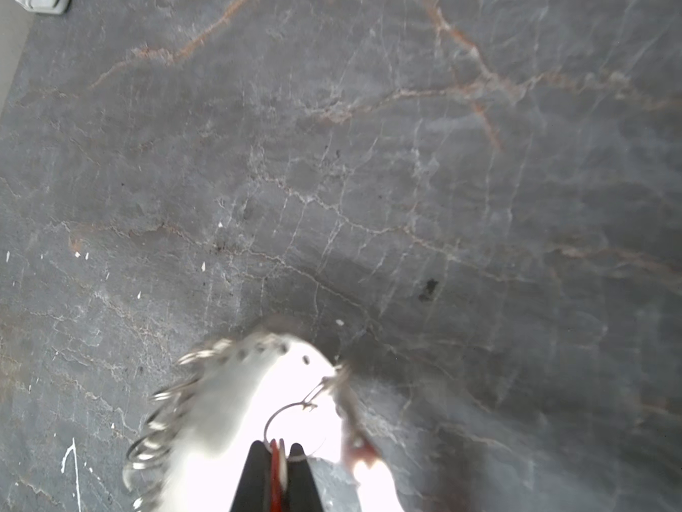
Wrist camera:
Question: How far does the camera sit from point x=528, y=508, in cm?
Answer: 11.9 centimeters

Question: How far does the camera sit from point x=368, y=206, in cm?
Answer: 15.4 centimeters

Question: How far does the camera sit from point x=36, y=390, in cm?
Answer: 23.0 centimeters

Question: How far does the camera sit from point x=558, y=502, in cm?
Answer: 11.7 centimeters

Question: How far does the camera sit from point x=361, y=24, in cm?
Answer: 17.0 centimeters

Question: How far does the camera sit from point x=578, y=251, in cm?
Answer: 12.6 centimeters

